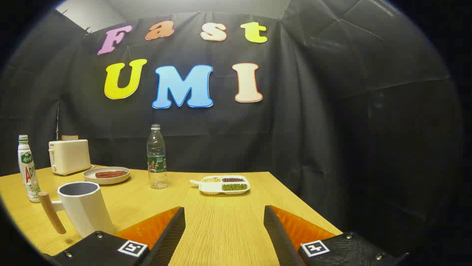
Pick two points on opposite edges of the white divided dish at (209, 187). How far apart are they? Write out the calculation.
True span ~ 16.0 cm
Opposite edges: (197, 185), (249, 185)
Span in the image = 249 - 197 = 52 px
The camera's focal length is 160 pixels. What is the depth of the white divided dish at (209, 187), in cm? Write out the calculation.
Distance from the camera = focal length * true span / span in the image = 160 * 16.0 / 52 = 49.2 cm
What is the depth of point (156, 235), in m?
0.087
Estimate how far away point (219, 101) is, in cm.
85.4
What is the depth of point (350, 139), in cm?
57.3
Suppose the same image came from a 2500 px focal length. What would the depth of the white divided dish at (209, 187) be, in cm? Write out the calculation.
Distance from the camera = focal length * true span / span in the image = 2500 * 16.0 / 52 = 769.2 cm
